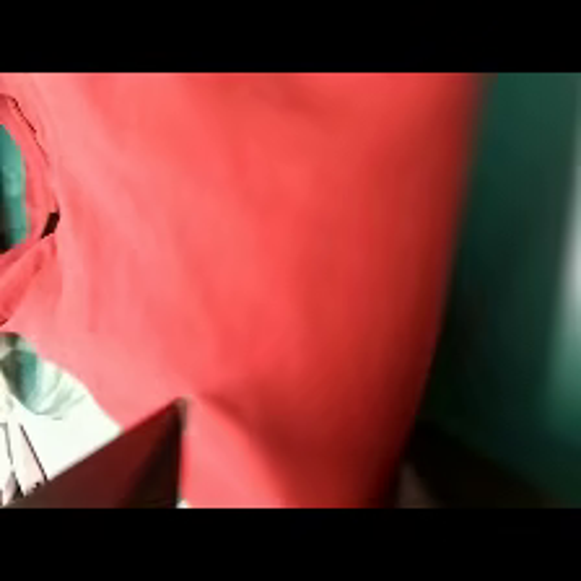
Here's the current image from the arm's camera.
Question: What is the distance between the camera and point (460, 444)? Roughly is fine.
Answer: Approximately 13 cm.

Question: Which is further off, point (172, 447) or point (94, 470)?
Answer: Point (172, 447).

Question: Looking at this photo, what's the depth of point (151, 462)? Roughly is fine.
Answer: Approximately 13 cm.

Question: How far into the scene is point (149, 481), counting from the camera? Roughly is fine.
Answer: Around 12 cm.

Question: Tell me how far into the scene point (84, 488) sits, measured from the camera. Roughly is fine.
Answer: The depth is 11 cm.

